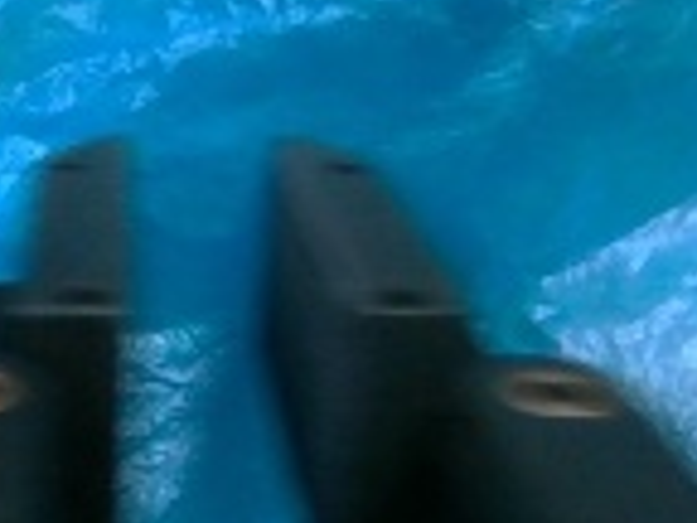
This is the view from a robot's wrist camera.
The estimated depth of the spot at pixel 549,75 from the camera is 12.4cm.
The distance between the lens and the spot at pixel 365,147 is 12.0cm.
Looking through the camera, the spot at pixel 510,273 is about 11.3cm away.
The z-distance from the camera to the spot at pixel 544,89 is 12.4cm.
